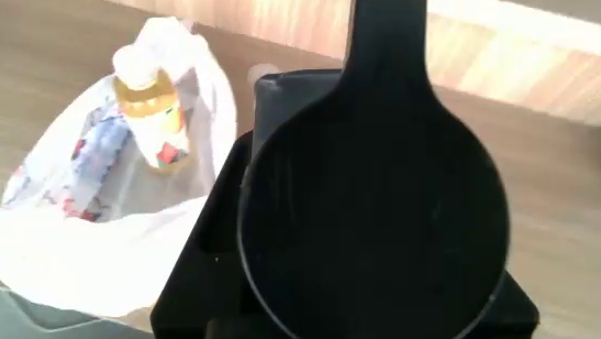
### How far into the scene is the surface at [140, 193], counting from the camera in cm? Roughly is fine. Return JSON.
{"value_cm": 47}

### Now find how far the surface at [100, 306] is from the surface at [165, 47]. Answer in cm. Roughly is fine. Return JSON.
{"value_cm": 29}

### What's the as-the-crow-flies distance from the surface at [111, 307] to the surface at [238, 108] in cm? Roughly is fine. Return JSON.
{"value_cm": 31}

